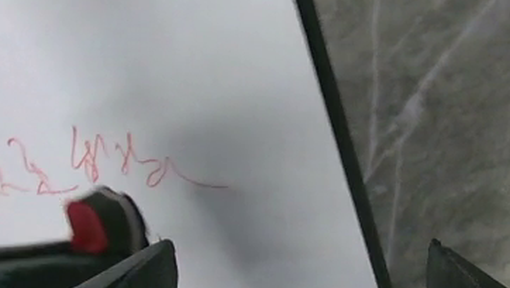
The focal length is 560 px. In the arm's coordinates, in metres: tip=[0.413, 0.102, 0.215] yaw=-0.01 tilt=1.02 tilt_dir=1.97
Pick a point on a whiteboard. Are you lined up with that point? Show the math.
Whiteboard: pixel (120, 38)
Where the gripper would land if it went straight down: (503, 225)
Gap right in the image ≈ -0.114 m
Gap up in the image ≈ 0.084 m
Image right, in the arm's axes = (cos(yaw), sin(yaw)) = (cos(-0.01), sin(-0.01)) = (1.000, -0.010)
Image up, in the arm's axes = (-sin(yaw), cos(yaw)) = (0.010, 1.000)
Move = gap right × image right + gap up × image up = -0.114 × (1.000, -0.010) + 0.084 × (0.010, 1.000) = (-0.113, 0.085) m
New position = tip + move = (0.413, 0.102) + (-0.113, 0.085) = (0.300, 0.187) m
Distance to move = √((-0.113)² + 0.085²) = 0.141 m
Lined up (within 0.02 m)? 0.141 ≥ 0.02, so no
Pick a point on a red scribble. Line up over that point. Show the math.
Red scribble: pixel (45, 189)
Where the gripper would land if it went straight down: (503, 225)
Gap right in the image ≈ -0.247 m
Gap up in the image ≈ 0.021 m
Image right, in the arm's axes = (cos(yaw), sin(yaw)) = (cos(-0.01), sin(-0.01)) = (1.000, -0.010)
Image up, in the arm's axes = (-sin(yaw), cos(yaw)) = (0.010, 1.000)
Move = gap right × image right + gap up × image up = -0.247 × (1.000, -0.010) + 0.021 × (0.010, 1.000) = (-0.247, 0.023) m
New position = tip + move = (0.413, 0.102) + (-0.247, 0.023) = (0.166, 0.125) m
Distance to move = √((-0.247)² + 0.023²) = 0.248 m
Lined up before the move (within 0.02 m)? 0.248 ≥ 0.02, so no
